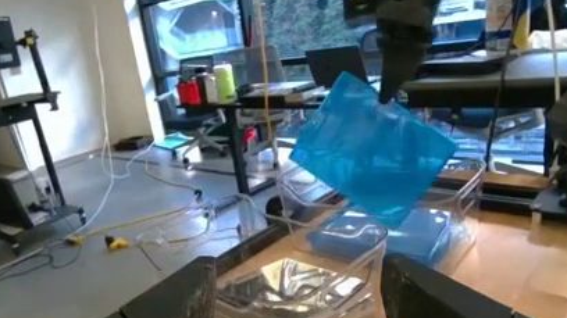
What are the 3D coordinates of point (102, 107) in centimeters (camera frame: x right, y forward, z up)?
(-197.0, 481.8, 55.6)

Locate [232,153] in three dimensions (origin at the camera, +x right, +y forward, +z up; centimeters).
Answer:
(-36.0, 315.6, 3.6)

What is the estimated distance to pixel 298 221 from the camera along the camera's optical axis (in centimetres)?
69.4

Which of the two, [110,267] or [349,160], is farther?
[110,267]

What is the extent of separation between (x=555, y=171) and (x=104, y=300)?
79.49 inches

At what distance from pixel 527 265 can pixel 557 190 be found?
0.635ft

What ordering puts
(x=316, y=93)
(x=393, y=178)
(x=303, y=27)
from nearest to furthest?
(x=393, y=178) < (x=316, y=93) < (x=303, y=27)

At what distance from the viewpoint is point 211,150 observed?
444.1cm

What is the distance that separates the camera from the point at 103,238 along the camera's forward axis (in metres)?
2.86

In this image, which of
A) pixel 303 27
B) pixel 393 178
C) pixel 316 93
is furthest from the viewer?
pixel 303 27

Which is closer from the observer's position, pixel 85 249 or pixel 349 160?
pixel 349 160

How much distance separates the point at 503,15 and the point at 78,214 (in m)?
3.02

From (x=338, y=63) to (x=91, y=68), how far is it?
3233 millimetres

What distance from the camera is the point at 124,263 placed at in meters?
2.49

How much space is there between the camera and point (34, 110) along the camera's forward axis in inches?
115.67

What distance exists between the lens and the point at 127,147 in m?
4.99

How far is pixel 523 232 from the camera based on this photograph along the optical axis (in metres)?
0.62

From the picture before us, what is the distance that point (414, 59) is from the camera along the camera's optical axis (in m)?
0.55

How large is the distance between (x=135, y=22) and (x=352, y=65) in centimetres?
328.2

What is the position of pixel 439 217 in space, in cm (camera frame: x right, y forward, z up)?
(20.6, 60.4, -7.8)

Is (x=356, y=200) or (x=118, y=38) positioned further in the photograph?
(x=118, y=38)

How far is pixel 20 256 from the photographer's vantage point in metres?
2.70

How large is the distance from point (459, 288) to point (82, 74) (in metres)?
5.09
